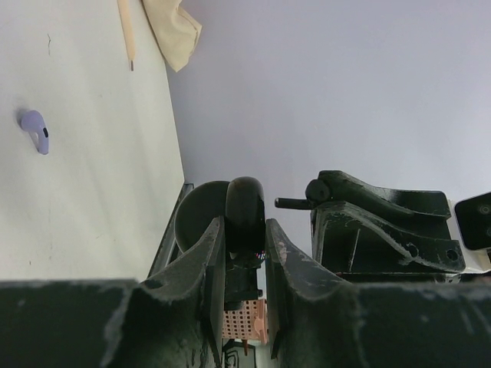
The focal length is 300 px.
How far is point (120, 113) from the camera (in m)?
0.368
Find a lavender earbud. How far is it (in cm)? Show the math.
Position in the image: (33, 122)
Endpoints: (26, 112), (47, 153)
Size in pixels = sqrt((47 - 26)**2 + (153 - 112)**2) = 46 px
Actual size ~ 3.2 cm
Depth = focal length * actual size / size in pixels = 300 * 3.2 / 46 = 20.9 cm
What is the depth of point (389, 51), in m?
0.635
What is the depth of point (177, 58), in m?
0.578
